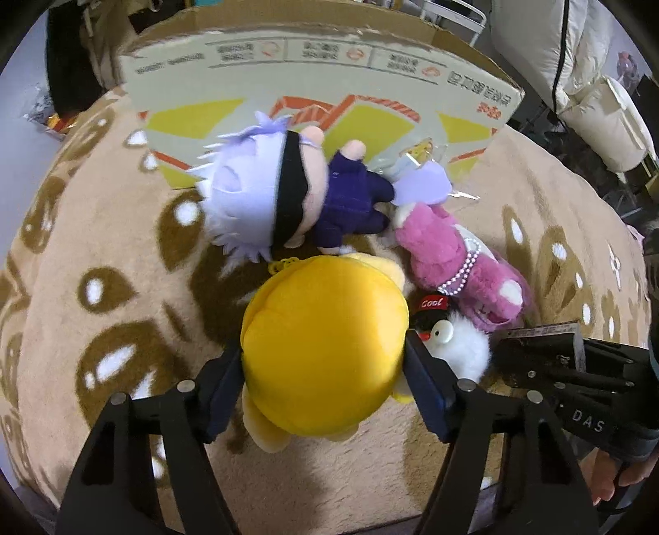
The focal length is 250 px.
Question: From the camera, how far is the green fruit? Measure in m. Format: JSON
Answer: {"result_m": null}

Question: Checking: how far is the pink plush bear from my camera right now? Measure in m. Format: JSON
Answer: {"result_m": 0.131}

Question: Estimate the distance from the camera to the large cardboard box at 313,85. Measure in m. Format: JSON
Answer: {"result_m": 0.101}

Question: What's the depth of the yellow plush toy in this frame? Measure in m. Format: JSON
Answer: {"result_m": 0.095}

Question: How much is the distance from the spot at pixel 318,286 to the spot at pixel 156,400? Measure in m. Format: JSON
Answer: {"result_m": 0.079}

